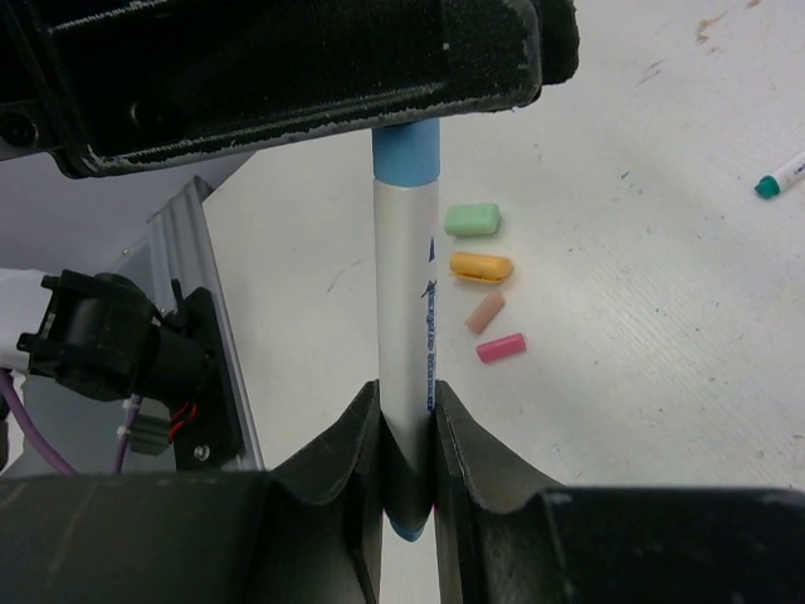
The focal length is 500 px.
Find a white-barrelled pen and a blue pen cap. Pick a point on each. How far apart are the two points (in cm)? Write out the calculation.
White-barrelled pen: at (406, 290), depth ≈ 10.3 cm
Blue pen cap: at (406, 154), depth ≈ 9.1 cm
Difference in the image plane ≈ 2.4 cm
Depth difference = 10.3 − 9.1 = 1.2 cm
Total distance = √(difference in the image plane² + depth difference²) = √(2.4² + 1.2²) = 2.7 cm
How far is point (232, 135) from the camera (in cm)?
8.1
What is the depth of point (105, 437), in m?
0.52
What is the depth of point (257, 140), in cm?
8.0
